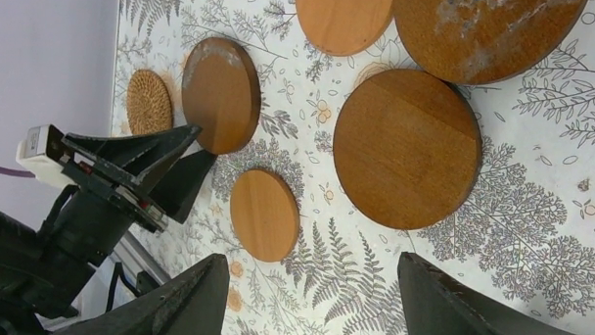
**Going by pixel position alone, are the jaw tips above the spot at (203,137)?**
No.

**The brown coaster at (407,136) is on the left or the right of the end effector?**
The answer is right.

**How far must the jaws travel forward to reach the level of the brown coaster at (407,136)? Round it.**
The brown coaster at (407,136): 5 in.

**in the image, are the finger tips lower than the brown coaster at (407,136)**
Yes.

